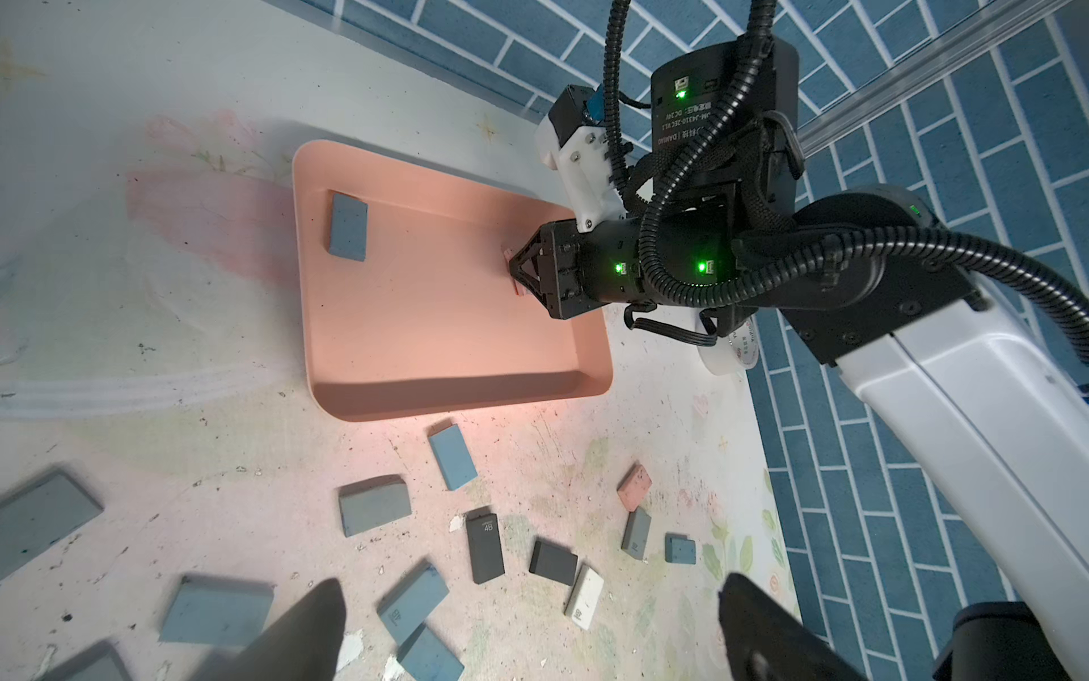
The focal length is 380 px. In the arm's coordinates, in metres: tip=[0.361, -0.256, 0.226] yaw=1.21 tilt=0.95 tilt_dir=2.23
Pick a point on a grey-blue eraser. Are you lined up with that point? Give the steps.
Grey-blue eraser: pixel (217, 613)
Spot straight below the gripper: (349, 526)
Error right in the picture ≈ -0.063 m
Error up in the picture ≈ -0.041 m
Picture right, in the arm's axes = (cos(yaw), sin(yaw)) = (cos(1.21), sin(1.21)) = (0.353, 0.936)
Picture up, in the arm's axes = (-sin(yaw), cos(yaw)) = (-0.936, 0.353)
Move = error right × picture right + error up × picture up = -0.063 × (0.353, 0.936) + (-0.041) × (-0.936, 0.353) = (0.016, -0.073) m
Target = tip + move = (0.361, -0.256) + (0.016, -0.073) = (0.377, -0.329) m
Length of the move = √(0.016² + (-0.073)²) = 0.075 m
Lined up (within 0.02 m)? 0.075 ≥ 0.02, so no
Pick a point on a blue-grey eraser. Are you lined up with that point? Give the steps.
Blue-grey eraser: pixel (421, 589)
Spot straight below the gripper: (349, 526)
Error right in the picture ≈ 0.053 m
Error up in the picture ≈ -0.042 m
Picture right, in the arm's axes = (cos(yaw), sin(yaw)) = (cos(1.21), sin(1.21)) = (0.353, 0.936)
Picture up, in the arm's axes = (-sin(yaw), cos(yaw)) = (-0.936, 0.353)
Move = error right × picture right + error up × picture up = 0.053 × (0.353, 0.936) + (-0.042) × (-0.936, 0.353) = (0.058, 0.035) m
Target = tip + move = (0.361, -0.256) + (0.058, 0.035) = (0.419, -0.221) m
Length of the move = √(0.058² + 0.035²) = 0.068 m
Lined up (within 0.02 m)? 0.068 ≥ 0.02, so no
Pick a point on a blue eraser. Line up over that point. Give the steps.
Blue eraser: pixel (448, 443)
Spot straight below the gripper: (349, 526)
Error right in the picture ≈ 0.065 m
Error up in the picture ≈ 0.054 m
Picture right, in the arm's axes = (cos(yaw), sin(yaw)) = (cos(1.21), sin(1.21)) = (0.353, 0.936)
Picture up, in the arm's axes = (-sin(yaw), cos(yaw)) = (-0.936, 0.353)
Move = error right × picture right + error up × picture up = 0.065 × (0.353, 0.936) + 0.054 × (-0.936, 0.353) = (-0.028, 0.080) m
Target = tip + move = (0.361, -0.256) + (-0.028, 0.080) = (0.333, -0.176) m
Length of the move = √((-0.028)² + 0.080²) = 0.085 m
Lined up before the move (within 0.02 m)? 0.085 ≥ 0.02, so no
